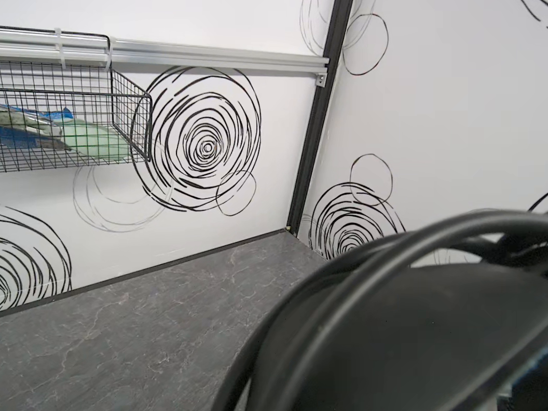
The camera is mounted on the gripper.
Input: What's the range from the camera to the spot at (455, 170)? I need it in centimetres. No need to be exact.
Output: 72 cm.
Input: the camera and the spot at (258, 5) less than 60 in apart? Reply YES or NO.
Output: YES.
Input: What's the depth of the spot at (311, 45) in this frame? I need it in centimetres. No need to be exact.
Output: 85 cm.
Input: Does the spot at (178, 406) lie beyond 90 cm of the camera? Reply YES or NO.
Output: NO.
